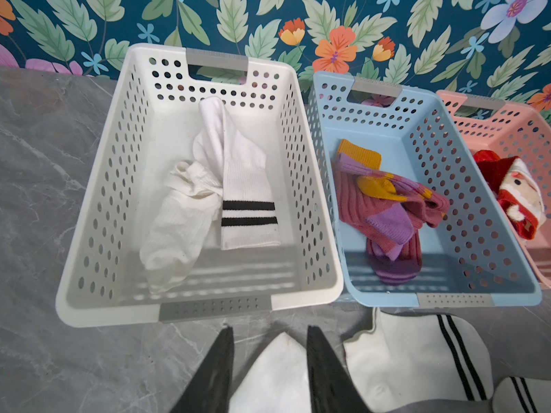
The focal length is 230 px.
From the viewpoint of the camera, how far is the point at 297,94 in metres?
0.298

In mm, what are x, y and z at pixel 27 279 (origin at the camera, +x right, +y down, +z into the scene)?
(-239, 66, 221)

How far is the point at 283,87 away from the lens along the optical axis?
33.8cm

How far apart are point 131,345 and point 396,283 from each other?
0.298 metres

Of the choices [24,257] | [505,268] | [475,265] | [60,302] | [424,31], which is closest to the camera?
[60,302]

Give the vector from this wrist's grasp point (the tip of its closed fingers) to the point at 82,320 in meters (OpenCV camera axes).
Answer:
(-0.125, 0.018, 0.054)

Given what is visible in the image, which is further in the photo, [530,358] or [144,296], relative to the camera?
[530,358]

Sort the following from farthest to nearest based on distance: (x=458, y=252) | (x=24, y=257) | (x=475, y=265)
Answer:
(x=458, y=252) > (x=475, y=265) > (x=24, y=257)

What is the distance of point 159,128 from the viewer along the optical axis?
12.87 inches

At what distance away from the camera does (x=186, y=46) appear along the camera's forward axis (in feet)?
1.158

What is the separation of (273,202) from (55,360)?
0.247 meters

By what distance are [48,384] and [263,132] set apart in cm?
34.6

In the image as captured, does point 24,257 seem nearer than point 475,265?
Yes

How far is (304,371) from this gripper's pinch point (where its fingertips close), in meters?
0.157

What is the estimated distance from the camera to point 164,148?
1.030 feet

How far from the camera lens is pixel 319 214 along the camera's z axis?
0.757 feet

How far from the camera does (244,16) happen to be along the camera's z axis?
0.330m

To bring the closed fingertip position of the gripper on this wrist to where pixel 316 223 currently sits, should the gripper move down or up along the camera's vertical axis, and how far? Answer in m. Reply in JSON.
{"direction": "up", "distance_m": 0.034}

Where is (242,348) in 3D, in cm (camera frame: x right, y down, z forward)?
(-3.3, 13.3, 23.1)

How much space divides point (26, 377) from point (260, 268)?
21.6cm

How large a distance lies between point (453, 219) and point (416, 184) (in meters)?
0.089

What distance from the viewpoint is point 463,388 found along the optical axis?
256 millimetres

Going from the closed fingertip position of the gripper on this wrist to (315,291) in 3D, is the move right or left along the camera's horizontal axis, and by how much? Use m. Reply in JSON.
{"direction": "right", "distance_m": 0.033}

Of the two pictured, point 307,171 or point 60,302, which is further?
point 307,171

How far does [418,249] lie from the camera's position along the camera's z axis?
311mm

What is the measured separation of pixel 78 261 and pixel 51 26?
35.2cm

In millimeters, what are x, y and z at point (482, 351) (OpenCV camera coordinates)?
(252, 165, 280)
